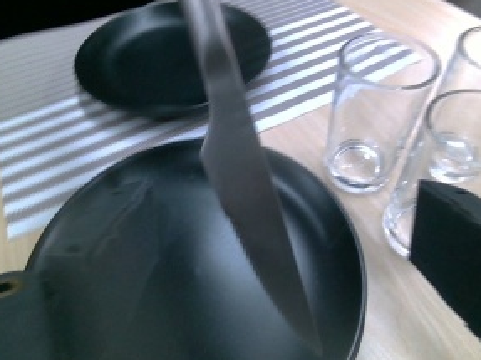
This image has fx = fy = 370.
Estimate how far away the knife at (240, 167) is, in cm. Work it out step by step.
Physical size: about 2.1 cm
Endpoints: (208, 177), (267, 159)
Apparent size = sqrt((267 - 208)^2 + (177 - 159)^2) = 62 px
Depth = focal length * physical size / apparent size = 370 * 2.1 / 62 = 12.5 cm
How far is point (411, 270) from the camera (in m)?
0.256
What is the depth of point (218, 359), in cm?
20.9
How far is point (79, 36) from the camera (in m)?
0.467
